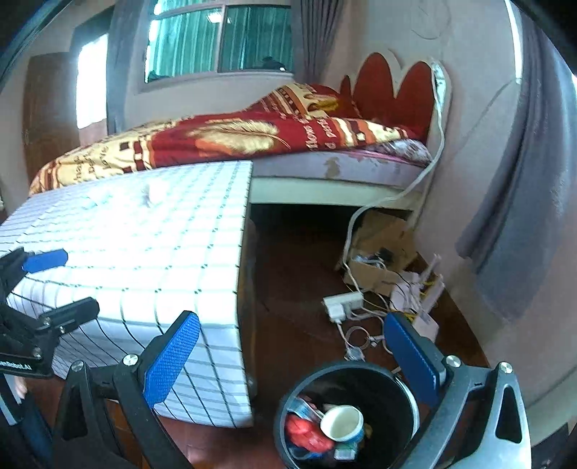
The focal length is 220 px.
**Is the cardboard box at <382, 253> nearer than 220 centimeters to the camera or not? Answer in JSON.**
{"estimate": true}

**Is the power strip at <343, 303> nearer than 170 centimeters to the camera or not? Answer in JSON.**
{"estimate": true}

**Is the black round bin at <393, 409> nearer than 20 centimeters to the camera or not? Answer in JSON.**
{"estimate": false}

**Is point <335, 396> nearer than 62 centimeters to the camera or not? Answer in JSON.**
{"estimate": true}

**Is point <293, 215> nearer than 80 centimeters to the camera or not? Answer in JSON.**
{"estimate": false}

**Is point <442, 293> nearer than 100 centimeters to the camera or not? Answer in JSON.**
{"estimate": true}

